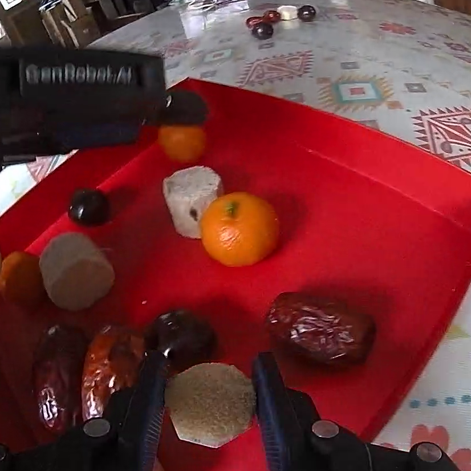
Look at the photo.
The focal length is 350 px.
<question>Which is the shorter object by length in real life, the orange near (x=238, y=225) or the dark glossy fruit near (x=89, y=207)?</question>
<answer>The dark glossy fruit</answer>
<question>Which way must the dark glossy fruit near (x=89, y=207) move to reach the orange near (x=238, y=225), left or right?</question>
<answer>Right</answer>
